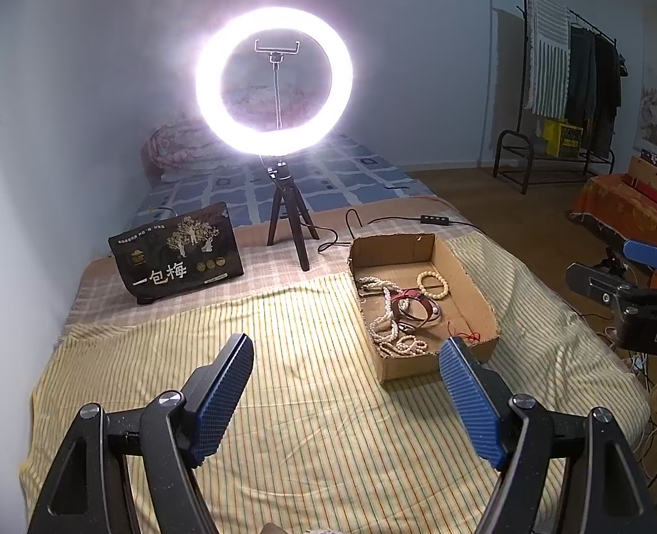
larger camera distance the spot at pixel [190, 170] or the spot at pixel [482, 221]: The spot at pixel [482, 221].
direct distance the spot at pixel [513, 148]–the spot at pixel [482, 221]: 35 in.
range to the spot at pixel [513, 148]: 70 in.
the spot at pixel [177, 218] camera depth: 19 in.
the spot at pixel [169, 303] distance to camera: 20 in.
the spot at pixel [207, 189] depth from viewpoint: 40 in.
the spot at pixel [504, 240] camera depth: 49 in.
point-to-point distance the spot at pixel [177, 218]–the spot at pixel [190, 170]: 32 in.
